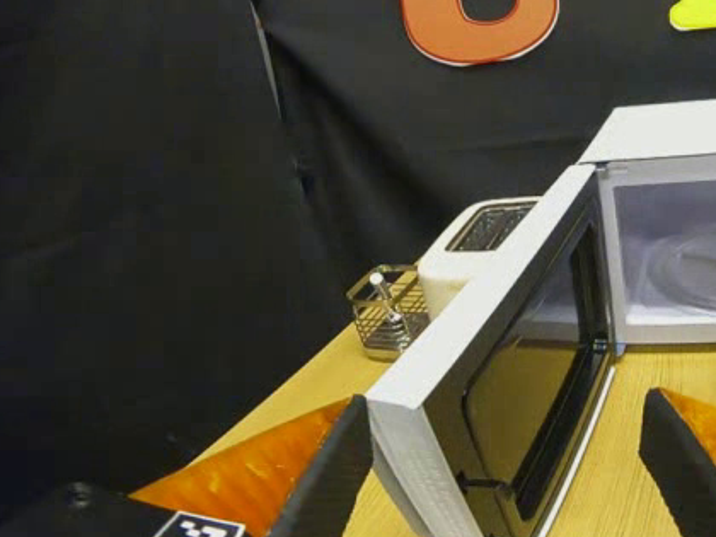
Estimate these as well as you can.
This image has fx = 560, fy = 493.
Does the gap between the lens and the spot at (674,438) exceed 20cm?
No
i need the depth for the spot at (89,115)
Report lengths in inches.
29.2
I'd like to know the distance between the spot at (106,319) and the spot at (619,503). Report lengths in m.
0.775
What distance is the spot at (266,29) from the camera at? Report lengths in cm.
85.9
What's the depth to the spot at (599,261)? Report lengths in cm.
44.5
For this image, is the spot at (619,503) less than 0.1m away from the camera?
No
